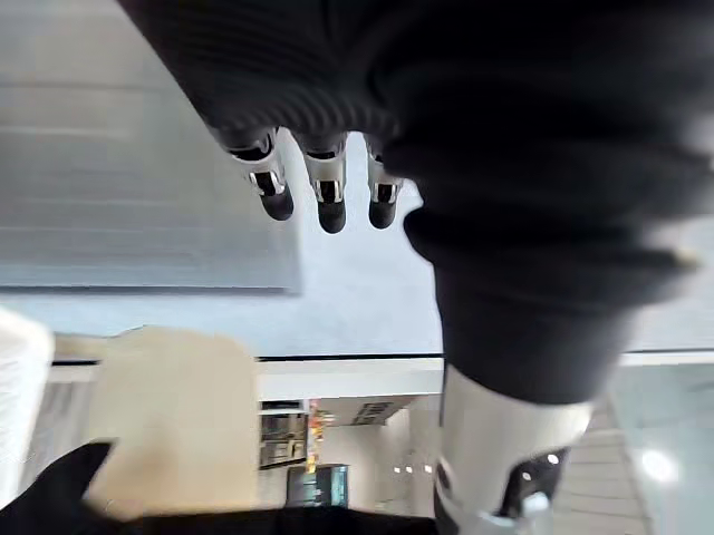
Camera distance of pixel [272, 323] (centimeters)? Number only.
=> 57.5
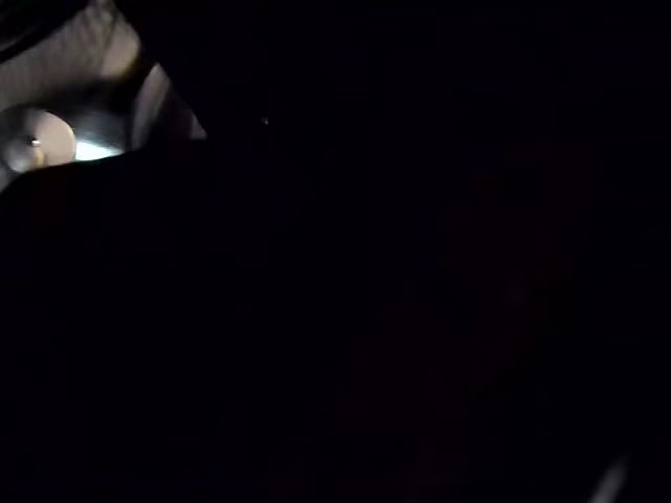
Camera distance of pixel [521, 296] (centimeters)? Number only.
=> 4.4
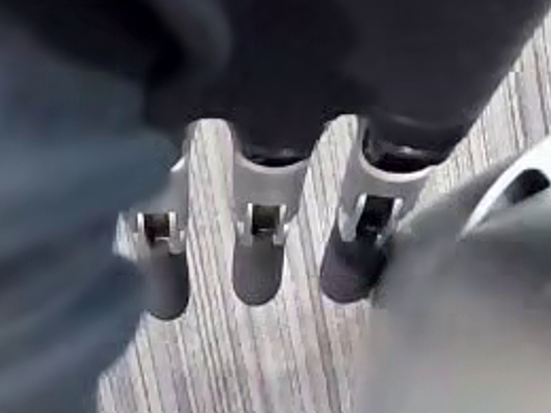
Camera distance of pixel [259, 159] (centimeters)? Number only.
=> 12.8
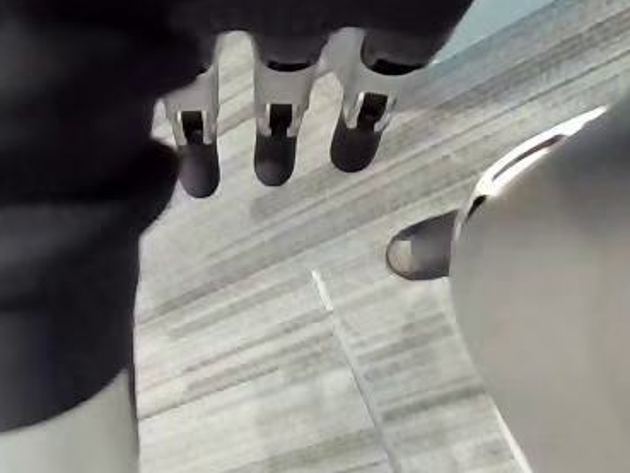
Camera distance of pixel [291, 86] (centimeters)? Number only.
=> 13.4
